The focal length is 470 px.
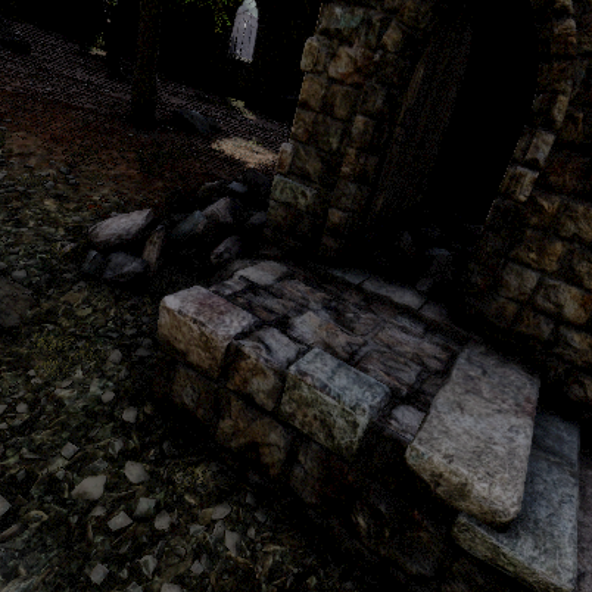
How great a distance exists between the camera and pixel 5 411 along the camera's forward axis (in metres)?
4.73

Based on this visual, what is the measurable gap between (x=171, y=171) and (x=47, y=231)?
2655 mm

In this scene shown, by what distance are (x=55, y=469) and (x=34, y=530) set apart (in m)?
0.53

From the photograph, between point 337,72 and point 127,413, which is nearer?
point 127,413

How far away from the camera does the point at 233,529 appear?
4286 mm

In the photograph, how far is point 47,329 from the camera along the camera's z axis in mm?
5592

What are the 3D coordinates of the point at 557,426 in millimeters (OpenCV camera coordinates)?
(2707, 1327, 4833)

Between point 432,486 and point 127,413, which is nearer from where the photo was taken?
point 432,486

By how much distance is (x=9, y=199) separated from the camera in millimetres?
7383

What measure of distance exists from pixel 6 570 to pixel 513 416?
4.25 m

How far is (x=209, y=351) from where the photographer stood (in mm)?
4416

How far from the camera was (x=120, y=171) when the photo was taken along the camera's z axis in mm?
8661

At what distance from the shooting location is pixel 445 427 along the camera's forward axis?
3.86m

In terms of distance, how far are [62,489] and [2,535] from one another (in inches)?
20.0

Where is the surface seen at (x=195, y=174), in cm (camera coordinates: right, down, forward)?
(-194, -239, 912)

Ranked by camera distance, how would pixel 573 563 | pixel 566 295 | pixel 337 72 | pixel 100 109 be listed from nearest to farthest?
pixel 573 563 → pixel 566 295 → pixel 337 72 → pixel 100 109

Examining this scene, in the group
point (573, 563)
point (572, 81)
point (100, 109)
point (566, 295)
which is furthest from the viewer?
point (100, 109)

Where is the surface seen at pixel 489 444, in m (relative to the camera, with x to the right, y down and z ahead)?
(1.57, 1.18, 3.80)

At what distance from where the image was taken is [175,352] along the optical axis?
4.66 meters

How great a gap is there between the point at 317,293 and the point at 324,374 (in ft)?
5.70

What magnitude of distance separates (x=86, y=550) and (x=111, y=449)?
876mm

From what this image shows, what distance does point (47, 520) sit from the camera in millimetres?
4069

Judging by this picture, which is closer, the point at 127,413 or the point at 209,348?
the point at 209,348
